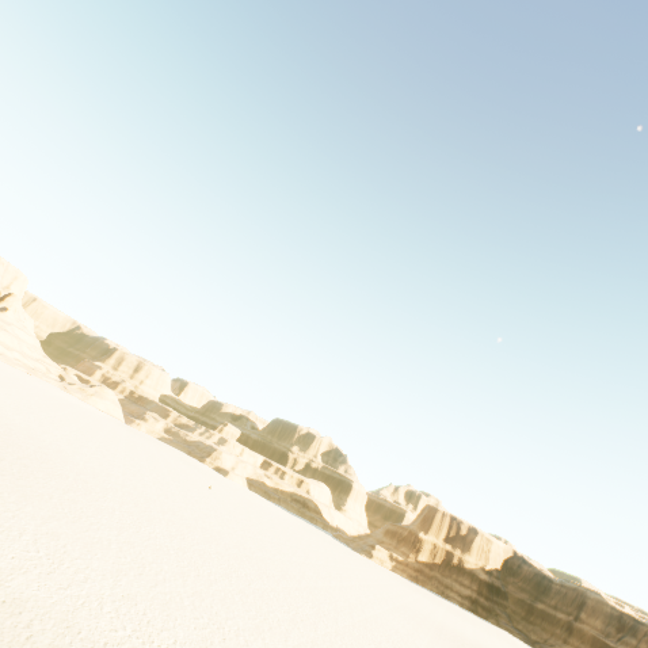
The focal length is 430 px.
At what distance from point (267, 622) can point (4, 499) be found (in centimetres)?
1028

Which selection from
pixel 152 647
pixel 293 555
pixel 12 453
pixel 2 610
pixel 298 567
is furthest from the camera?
pixel 293 555

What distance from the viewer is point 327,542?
6707 centimetres

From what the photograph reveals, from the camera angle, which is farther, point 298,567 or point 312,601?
point 298,567

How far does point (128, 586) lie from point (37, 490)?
24.3ft

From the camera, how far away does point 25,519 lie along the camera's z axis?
13136mm

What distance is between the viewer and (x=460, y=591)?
242 ft

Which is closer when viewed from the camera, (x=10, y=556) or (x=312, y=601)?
(x=10, y=556)

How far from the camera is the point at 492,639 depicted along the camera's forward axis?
178 ft

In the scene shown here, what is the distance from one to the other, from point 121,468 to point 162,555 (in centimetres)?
1895

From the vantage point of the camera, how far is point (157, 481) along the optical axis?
36.2 metres

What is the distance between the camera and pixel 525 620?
7364cm

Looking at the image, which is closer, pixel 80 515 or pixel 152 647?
pixel 152 647

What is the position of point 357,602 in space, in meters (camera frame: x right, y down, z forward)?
(2.35, 20.06, 29.11)

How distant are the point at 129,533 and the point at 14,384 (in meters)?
48.6

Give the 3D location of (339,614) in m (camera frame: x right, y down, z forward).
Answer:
(0.85, 16.34, 22.65)

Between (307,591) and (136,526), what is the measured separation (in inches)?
444

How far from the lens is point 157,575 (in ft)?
47.0

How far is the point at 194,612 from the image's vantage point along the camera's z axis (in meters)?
12.8

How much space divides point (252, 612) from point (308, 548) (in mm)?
33727

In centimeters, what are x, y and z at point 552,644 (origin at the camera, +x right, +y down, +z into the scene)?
(3828, 5421, 6816)

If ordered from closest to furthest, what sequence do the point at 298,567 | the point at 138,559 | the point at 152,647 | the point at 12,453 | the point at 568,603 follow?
the point at 152,647 < the point at 138,559 < the point at 12,453 < the point at 298,567 < the point at 568,603

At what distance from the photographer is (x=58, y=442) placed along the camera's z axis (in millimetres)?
29937
